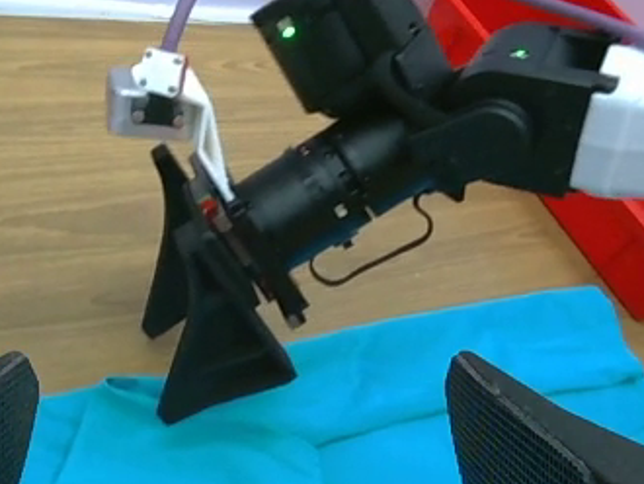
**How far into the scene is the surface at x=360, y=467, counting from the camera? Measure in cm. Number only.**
49.0

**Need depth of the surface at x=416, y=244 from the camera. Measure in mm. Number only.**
652

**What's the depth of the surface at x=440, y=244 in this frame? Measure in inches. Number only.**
26.5

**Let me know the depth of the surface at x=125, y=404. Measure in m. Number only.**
0.443

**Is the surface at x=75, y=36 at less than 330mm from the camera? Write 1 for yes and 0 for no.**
0

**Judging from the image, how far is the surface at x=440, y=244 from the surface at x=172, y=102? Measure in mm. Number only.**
368

